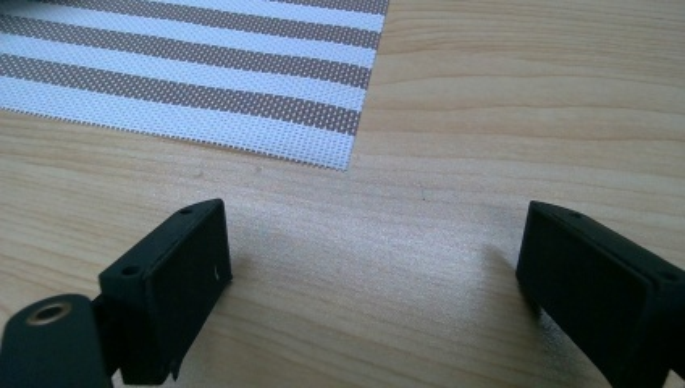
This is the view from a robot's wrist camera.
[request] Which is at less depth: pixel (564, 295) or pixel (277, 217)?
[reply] pixel (564, 295)
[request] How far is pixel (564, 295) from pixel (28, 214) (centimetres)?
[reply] 15
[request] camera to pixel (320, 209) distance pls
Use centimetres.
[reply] 11
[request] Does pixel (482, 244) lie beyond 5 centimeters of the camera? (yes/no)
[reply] Yes
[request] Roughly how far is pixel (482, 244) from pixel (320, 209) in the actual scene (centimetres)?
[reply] 5
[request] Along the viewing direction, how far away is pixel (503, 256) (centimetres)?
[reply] 10
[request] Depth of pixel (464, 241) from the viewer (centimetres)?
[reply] 11
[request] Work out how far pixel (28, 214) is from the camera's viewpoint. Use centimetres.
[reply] 11
